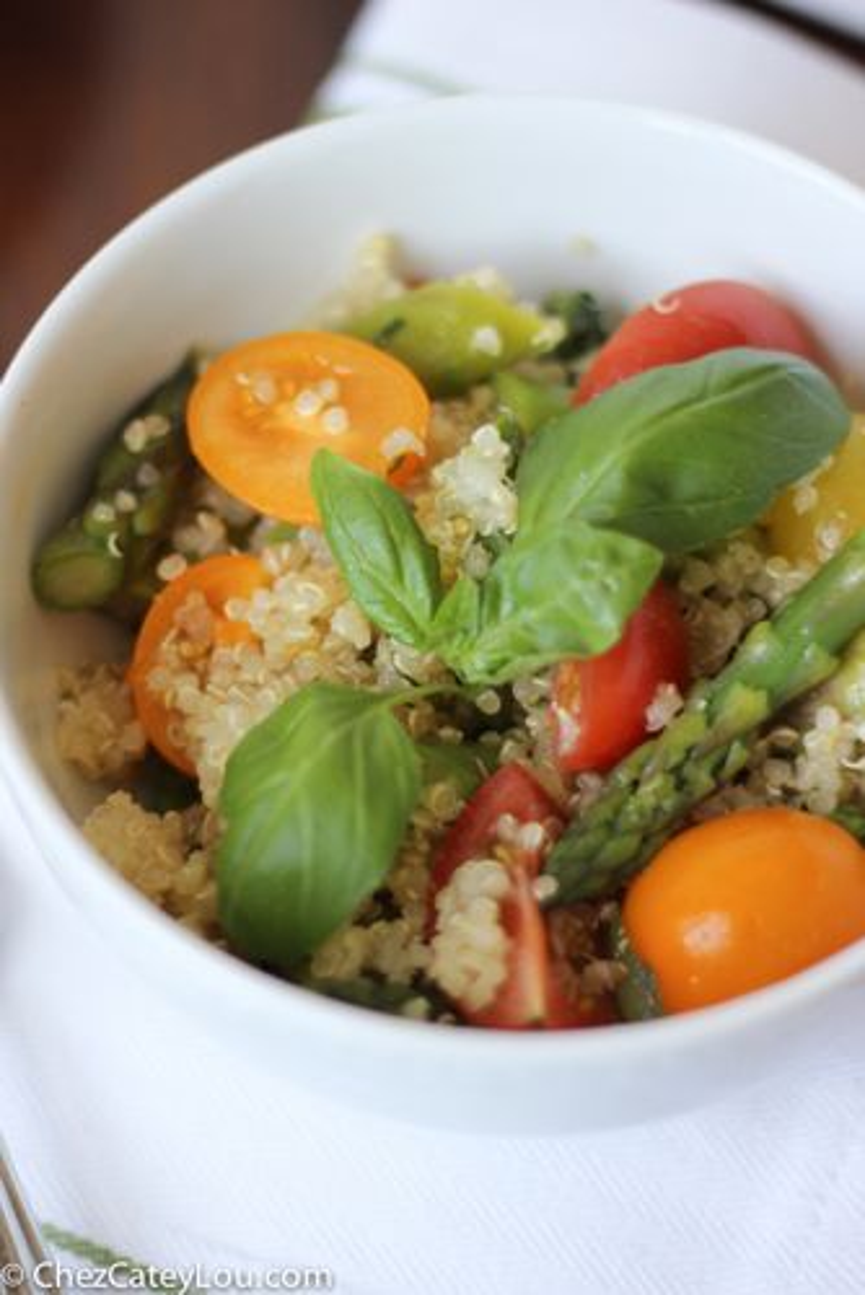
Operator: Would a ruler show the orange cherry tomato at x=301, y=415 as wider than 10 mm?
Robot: yes
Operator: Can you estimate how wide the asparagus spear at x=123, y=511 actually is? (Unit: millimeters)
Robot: Probably around 10 mm.
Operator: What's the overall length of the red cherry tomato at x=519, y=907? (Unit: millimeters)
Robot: Maybe 26 mm.
